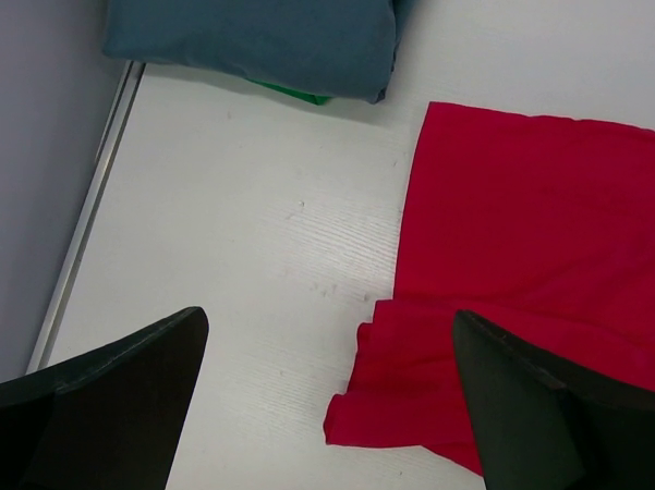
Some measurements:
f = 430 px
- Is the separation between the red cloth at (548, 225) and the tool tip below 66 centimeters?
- Yes
